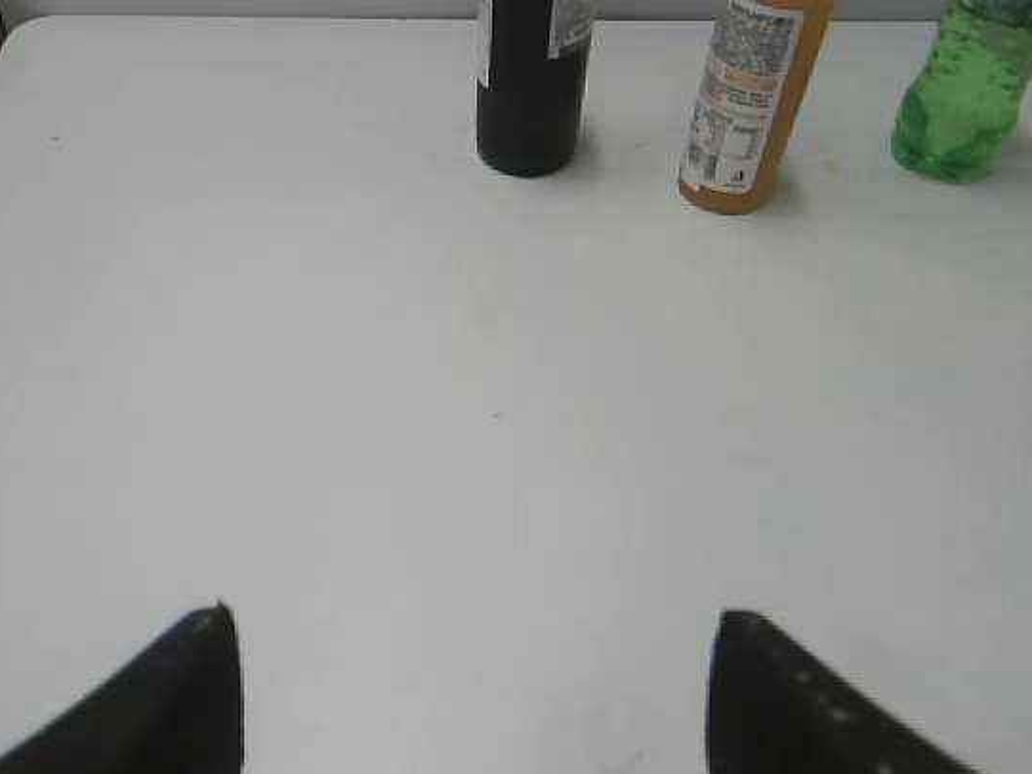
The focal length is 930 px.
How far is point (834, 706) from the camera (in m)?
0.092
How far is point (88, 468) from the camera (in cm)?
41.1
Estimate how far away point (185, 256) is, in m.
0.500
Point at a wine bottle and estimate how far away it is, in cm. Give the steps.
Location: (535, 42)
Edges: (477, 86), (582, 89)
Apparent span = √((582 − 477)² + (89 − 86)²) = 105 px
Actual span ≈ 5.8 cm
Depth = focal length × actual span / apparent span = 930 × 5.8 / 105 = 51.4 cm
